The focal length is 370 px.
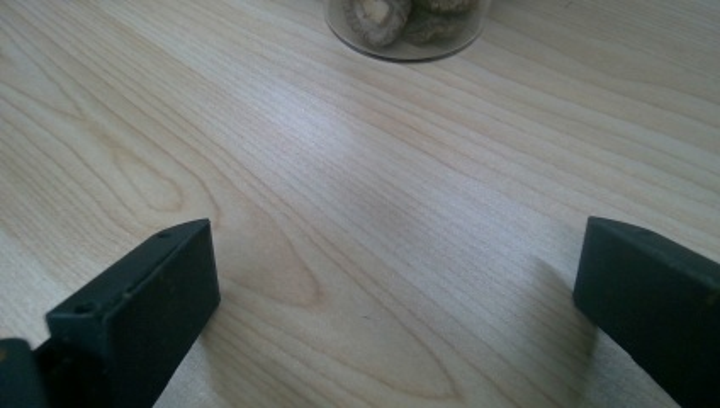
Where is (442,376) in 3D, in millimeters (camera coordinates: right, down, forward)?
(16, 34, 72)

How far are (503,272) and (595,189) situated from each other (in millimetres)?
34

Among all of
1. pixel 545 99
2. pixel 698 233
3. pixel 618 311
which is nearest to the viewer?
pixel 618 311

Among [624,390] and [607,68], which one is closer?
[624,390]

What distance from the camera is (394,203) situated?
9.1cm

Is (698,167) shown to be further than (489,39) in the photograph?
No

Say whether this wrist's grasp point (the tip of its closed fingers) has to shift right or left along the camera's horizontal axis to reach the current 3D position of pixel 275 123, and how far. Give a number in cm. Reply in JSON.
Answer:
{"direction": "left", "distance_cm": 3.2}

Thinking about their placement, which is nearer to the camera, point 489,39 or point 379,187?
point 379,187

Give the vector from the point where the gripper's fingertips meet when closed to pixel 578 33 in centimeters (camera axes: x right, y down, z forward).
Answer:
(6.3, -6.2, 0.7)

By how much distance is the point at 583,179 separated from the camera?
9.4 centimetres

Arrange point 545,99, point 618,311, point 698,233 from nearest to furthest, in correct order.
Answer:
point 618,311
point 698,233
point 545,99

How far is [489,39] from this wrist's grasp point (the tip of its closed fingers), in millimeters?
68

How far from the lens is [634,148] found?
0.321 feet

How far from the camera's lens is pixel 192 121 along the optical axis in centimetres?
10.3

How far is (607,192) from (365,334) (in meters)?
0.07

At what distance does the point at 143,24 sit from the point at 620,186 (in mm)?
152

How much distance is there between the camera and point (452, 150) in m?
0.10

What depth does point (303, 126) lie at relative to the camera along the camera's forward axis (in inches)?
4.01

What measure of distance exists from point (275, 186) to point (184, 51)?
0.06m

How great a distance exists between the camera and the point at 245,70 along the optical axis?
0.367ft

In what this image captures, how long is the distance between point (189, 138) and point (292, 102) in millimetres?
30

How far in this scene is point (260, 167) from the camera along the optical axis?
3.76 inches

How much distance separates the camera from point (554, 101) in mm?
106

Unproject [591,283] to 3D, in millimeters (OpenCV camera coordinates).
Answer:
(42, 14, 67)

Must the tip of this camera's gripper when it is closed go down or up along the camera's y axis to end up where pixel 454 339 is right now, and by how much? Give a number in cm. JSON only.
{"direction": "down", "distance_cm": 2.1}

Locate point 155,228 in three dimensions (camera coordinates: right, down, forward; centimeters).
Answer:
(-4.8, 0.6, 8.7)

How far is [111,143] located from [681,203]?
147 mm
